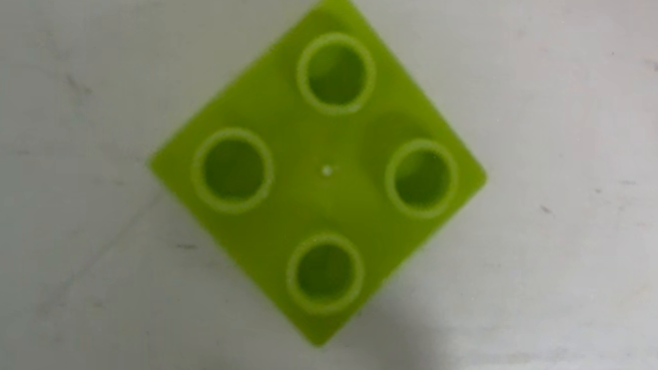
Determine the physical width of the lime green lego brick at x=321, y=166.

The lime green lego brick at x=321, y=166: about 0.031 m.

